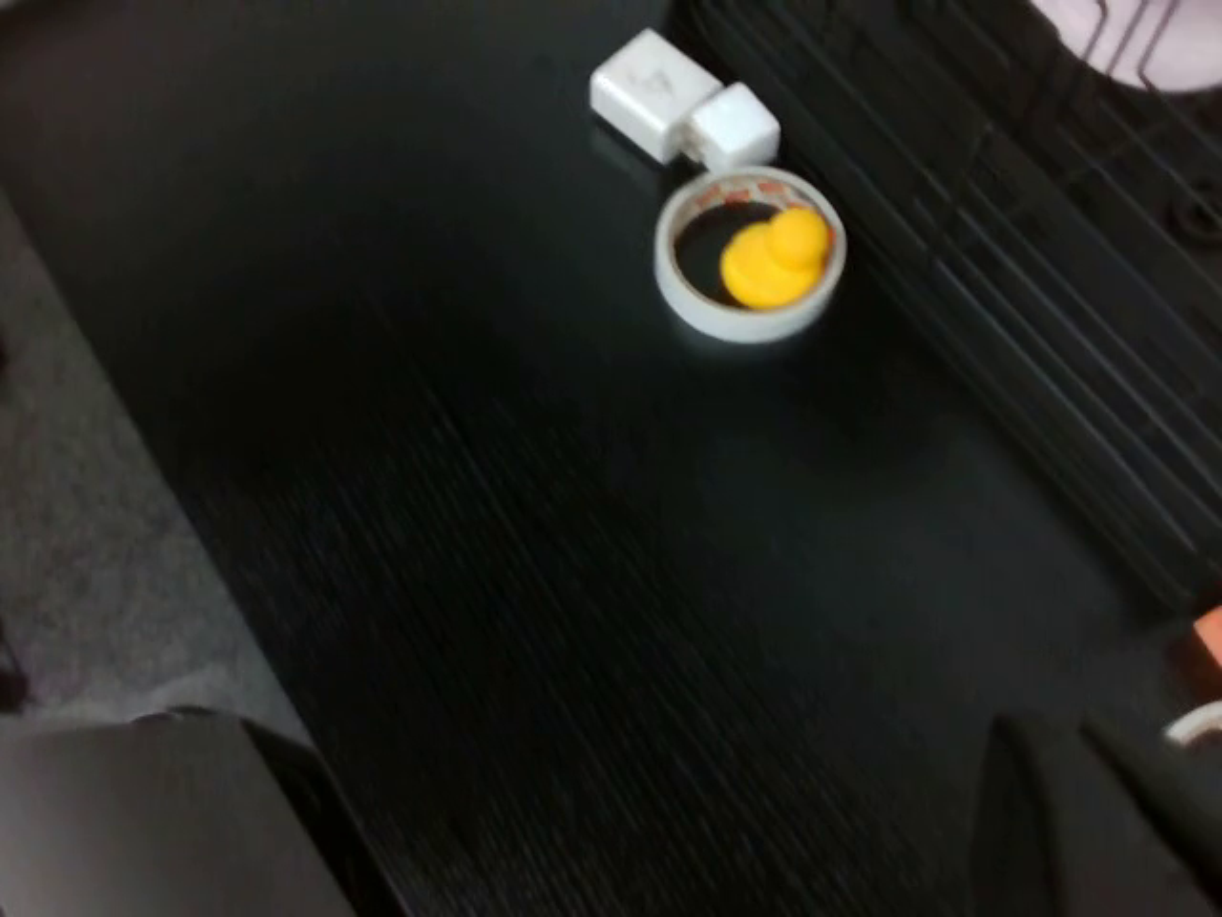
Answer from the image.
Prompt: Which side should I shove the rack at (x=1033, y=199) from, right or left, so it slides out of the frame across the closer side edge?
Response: Left

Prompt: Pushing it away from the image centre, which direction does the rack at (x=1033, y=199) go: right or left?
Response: Right

